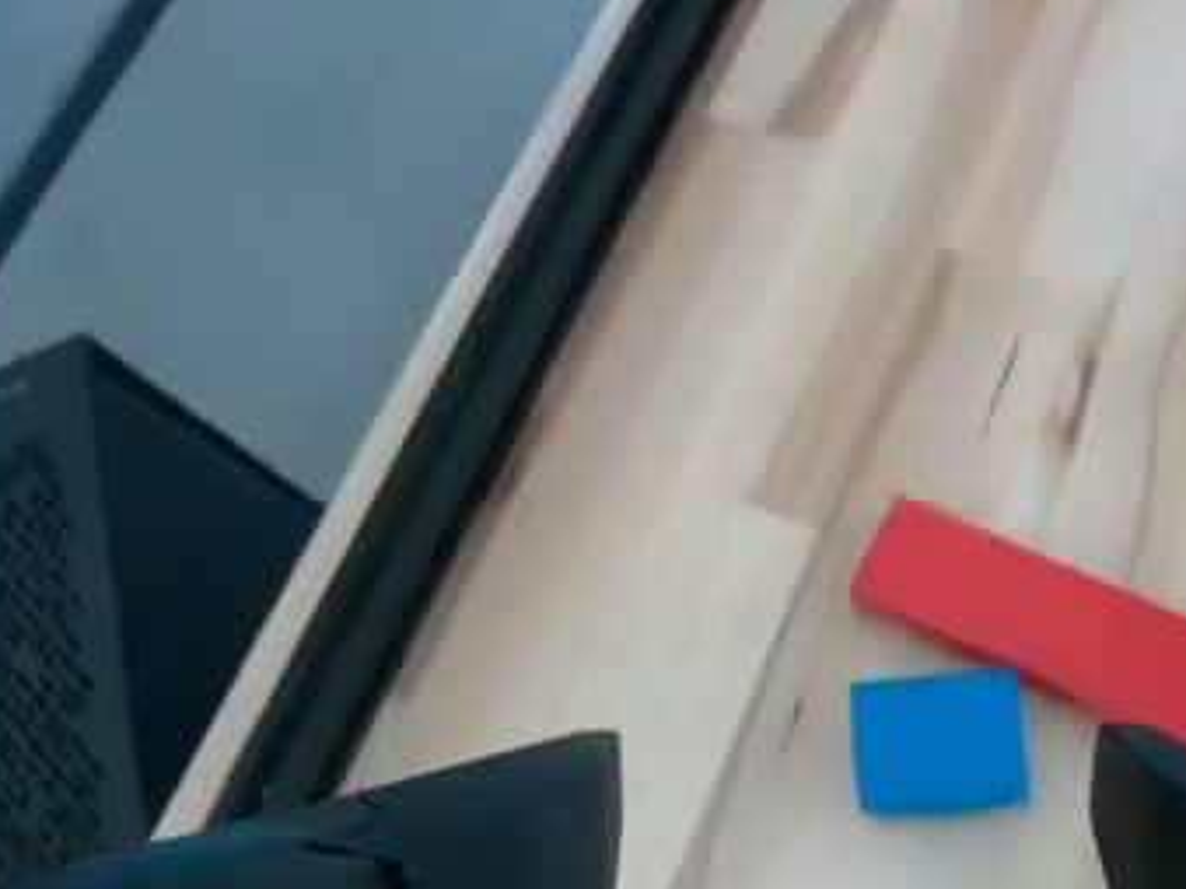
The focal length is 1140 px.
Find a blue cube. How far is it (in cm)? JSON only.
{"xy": [935, 743], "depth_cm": 26.0}
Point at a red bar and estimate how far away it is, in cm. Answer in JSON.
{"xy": [1047, 617], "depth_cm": 27.1}
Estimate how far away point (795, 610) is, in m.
0.299
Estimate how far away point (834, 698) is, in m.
0.289
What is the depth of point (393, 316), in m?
1.429
